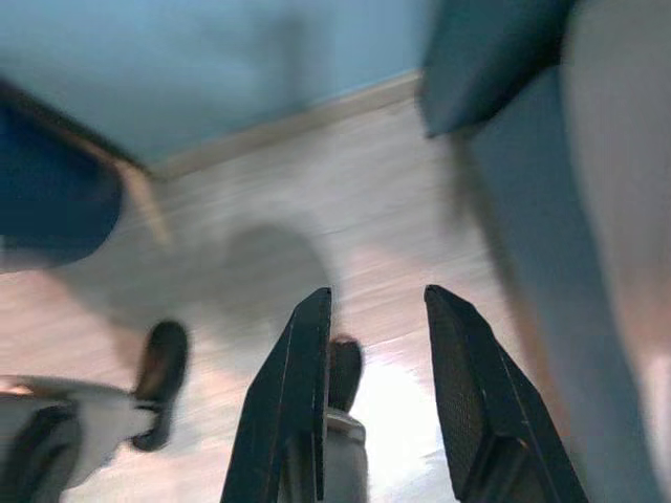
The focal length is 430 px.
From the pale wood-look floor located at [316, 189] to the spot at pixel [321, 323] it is 596 millimeters.
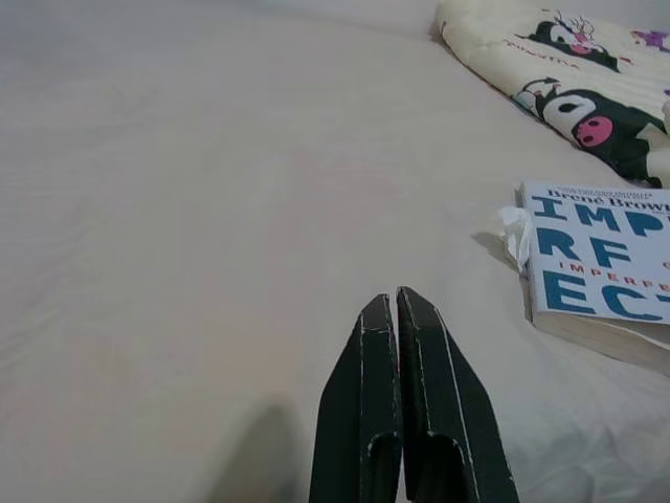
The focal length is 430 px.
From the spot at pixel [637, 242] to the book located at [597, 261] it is 48 millimeters.
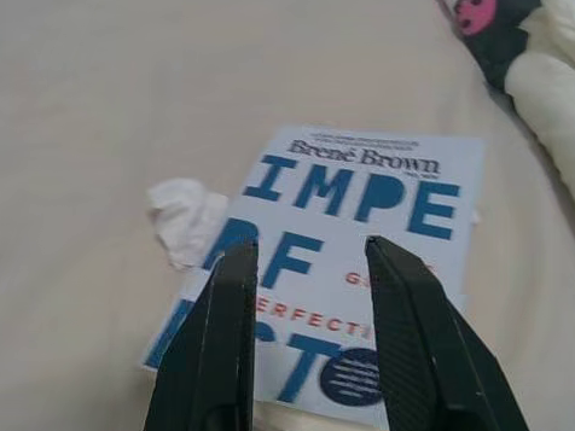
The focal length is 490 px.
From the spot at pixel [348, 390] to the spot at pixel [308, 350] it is 27 millimeters.
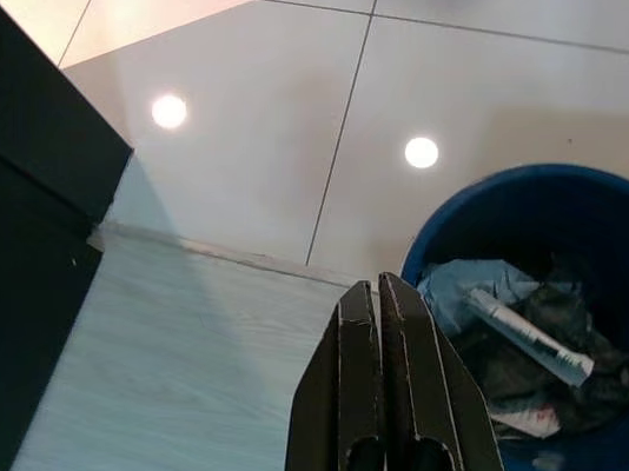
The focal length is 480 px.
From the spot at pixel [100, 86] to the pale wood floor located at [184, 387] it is 563 millimeters.
